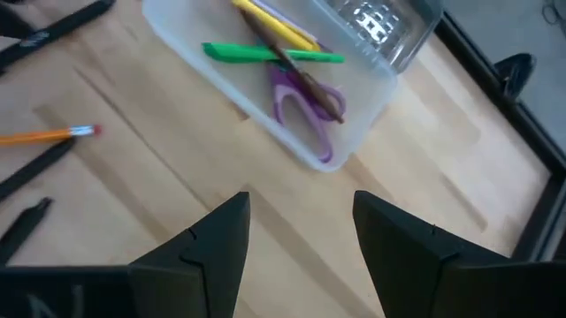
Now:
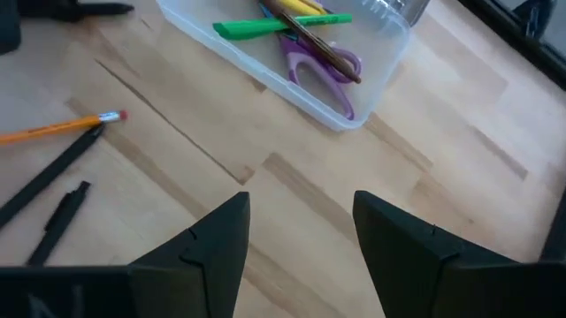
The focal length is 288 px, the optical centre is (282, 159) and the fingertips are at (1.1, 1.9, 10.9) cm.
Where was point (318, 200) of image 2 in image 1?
[287, 235]
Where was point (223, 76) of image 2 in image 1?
[205, 98]
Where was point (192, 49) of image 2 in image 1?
[176, 65]
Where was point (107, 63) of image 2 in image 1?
[86, 71]
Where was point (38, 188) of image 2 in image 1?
out of view
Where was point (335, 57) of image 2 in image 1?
[322, 96]
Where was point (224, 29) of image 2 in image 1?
[213, 50]
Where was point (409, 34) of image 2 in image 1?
[396, 79]
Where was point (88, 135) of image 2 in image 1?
[56, 149]
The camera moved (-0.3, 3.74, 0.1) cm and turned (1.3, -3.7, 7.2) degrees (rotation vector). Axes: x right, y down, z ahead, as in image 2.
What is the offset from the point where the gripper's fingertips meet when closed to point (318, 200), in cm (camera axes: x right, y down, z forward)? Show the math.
In image 1: (287, 235)
Lens distortion: small
With the camera's turn undone = (287, 235) rotated by (-1.3, 3.7, -7.2) degrees = (316, 240)
Shift in y = 240 - 200 = 40 px
Pixels from centre = 240 - 159 = 81 px
Depth = (focal length * move down - pixels from centre * move ahead) / shift = (288 * 3.74 - 81 * 0.1) / 40 = (1077.12 - 8.1) / 40 = 1069.02 / 40 = 26.7 cm
Right of the camera = (x - centre x) * depth / focal length = (318 - 282) * 26.7 / 288 = 3.3 cm
Down from the camera = (y - centre y) * depth / focal length = (200 - 159) * 26.7 / 288 = 3.8 cm
Offset = (right, down, depth) - fingertips = (3.3, 3.8, 26.7) - (1.1, 1.9, 10.9) = (2.2, 1.9, 15.8) cm
If I closed now, would that point be between the fingertips? no
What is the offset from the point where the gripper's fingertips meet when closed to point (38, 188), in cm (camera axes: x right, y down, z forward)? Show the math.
In image 1: out of view, so can't triangulate
Depth ≈ 21.1 cm
Right of the camera ≈ -18.1 cm
Down from the camera ≈ 2.1 cm
Offset = (right, down, depth) - fingertips = (-18.1, 2.1, 21.1) - (1.1, 1.9, 10.9) = (-19.2, 0.2, 10.2) cm
If I closed now, would that point be between the fingertips? no
